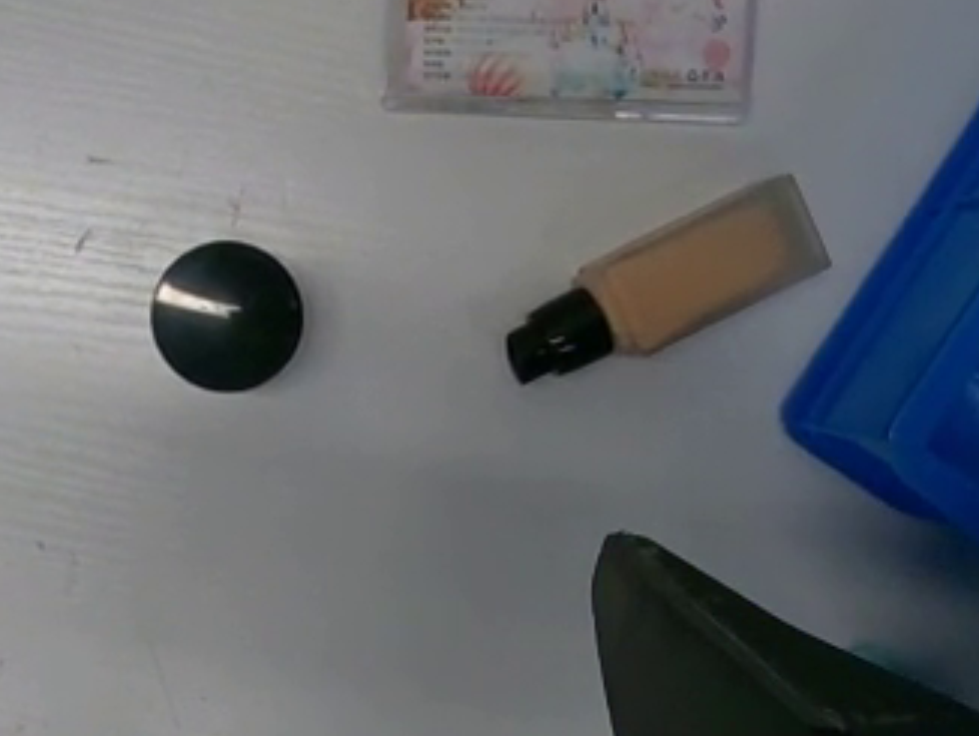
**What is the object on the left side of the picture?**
It is a round, glossy black item that looks like a lid or a small pot seen from above.

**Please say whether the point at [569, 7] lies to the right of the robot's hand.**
Yes.

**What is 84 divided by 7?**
84 divided by 7 is 12.

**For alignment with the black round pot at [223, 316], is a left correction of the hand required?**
Yes.

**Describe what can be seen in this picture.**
Several items sit on a pale surface with a faint wood grain, including a round black item, a small bottle of beige liquid and a clear-edged case with a colourful printed design. Part of a blue plastic object shows at the right edge. A dark, pointed shape, probably part of the gripper, comes in from the bottom right.

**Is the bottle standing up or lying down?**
Lying on its side

